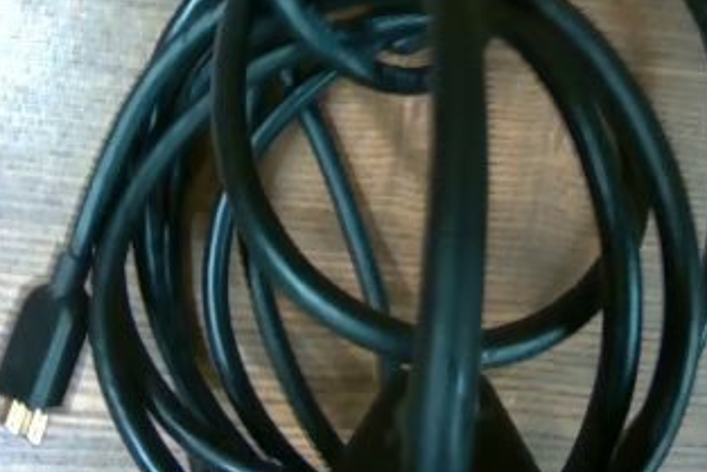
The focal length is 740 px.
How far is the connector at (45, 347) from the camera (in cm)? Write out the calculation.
Real size ≈ 1.3 cm
Opposite edges: (10, 335), (79, 359)
Apparent size = √((79 - 10)² + (359 - 335)²) = 73 px
Depth = focal length · real size / apparent size = 740 · 1.3 / 73 = 13.2 cm
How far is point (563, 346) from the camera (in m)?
0.19
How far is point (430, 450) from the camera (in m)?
0.06
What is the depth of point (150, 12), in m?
0.16
